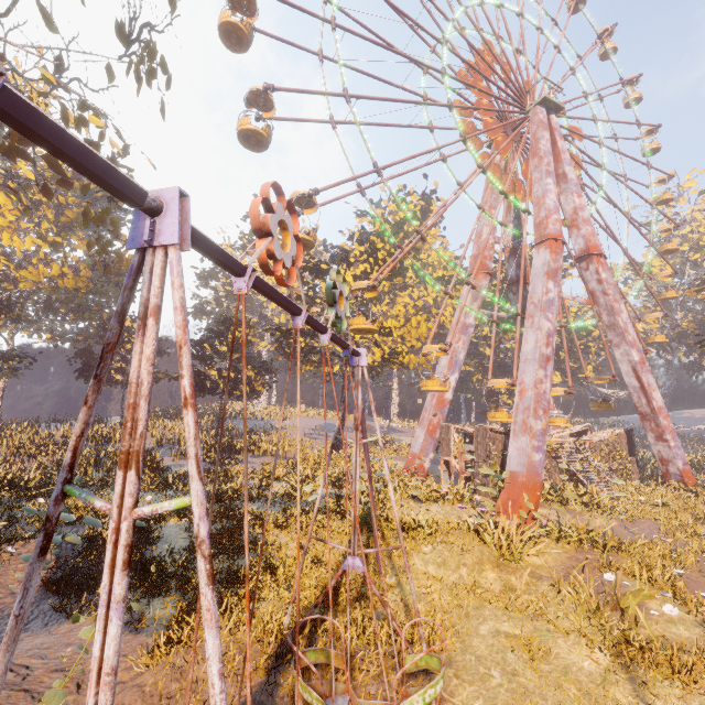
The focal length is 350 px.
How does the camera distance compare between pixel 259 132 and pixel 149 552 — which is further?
pixel 259 132

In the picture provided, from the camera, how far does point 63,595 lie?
9.54m

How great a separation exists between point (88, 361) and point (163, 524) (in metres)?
28.8

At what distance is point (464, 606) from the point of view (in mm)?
8797

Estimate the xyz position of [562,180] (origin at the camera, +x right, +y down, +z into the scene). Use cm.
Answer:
(1488, -1223, 2500)

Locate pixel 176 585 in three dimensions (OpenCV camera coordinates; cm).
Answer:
(-500, 663, 1003)

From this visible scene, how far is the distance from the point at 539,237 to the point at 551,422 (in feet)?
40.7

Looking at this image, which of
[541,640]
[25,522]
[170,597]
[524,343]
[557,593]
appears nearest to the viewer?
[541,640]

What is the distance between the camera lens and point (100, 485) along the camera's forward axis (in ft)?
61.9

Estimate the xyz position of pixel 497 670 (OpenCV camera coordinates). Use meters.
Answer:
(2.71, 5.96, 6.61)

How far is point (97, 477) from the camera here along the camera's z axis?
2070 centimetres

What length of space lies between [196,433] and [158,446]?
32181 mm

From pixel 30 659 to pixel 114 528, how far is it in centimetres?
875

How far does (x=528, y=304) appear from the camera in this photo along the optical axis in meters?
20.7

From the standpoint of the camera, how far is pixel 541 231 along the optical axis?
22.2m

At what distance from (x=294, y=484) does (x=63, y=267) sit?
24588 mm

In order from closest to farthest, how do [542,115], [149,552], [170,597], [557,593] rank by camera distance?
[557,593], [170,597], [149,552], [542,115]

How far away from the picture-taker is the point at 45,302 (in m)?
31.1

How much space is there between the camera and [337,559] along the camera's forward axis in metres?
11.5

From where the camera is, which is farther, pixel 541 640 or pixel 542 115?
pixel 542 115

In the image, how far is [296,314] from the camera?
4656mm

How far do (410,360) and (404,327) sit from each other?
11.0 ft

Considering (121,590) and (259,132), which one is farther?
(259,132)
